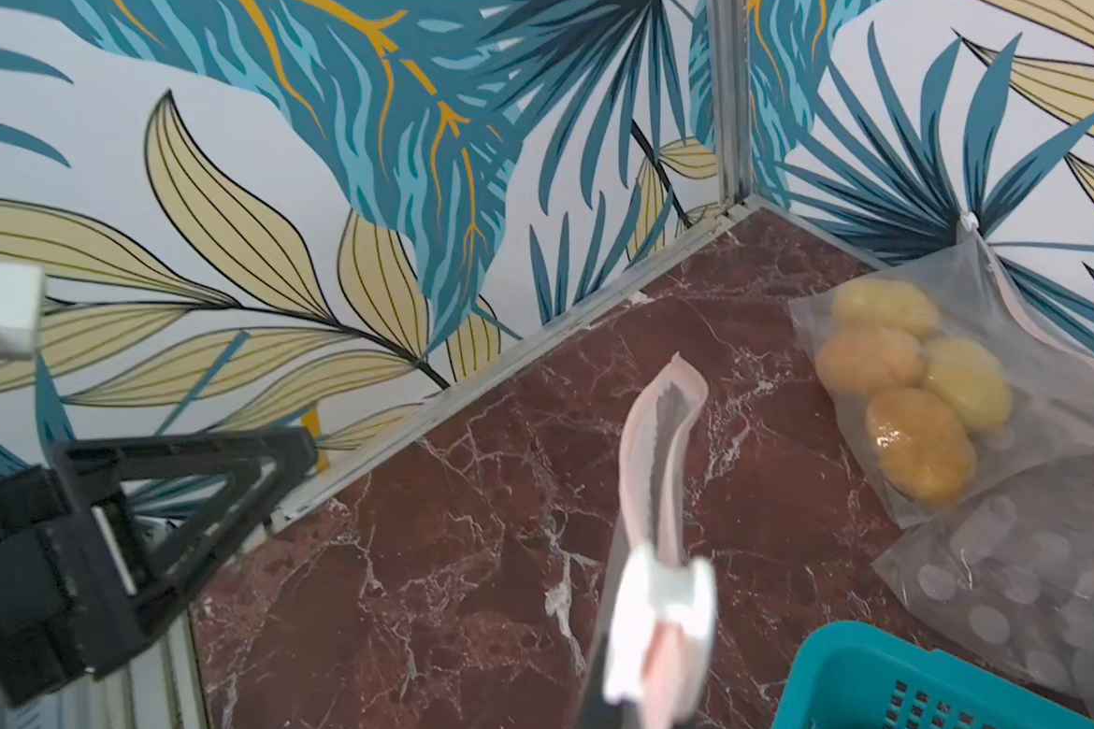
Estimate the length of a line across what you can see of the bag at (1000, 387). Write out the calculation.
Physical size ≈ 19.5 cm
Opposite edges: (944, 249), (1033, 466)
Size in the image = √((1033 − 944)² + (466 − 249)²) = 235 px
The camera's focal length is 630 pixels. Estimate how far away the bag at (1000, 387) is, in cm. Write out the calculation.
Depth = focal length × physical size / size in the image = 630 × 19.5 / 235 = 52.3 cm
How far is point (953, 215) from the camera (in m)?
0.624
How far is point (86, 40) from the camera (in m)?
0.411
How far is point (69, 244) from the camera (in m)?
0.456
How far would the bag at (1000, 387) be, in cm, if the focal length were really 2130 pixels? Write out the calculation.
Depth = focal length × physical size / size in the image = 2130 × 19.5 / 235 = 176.7 cm
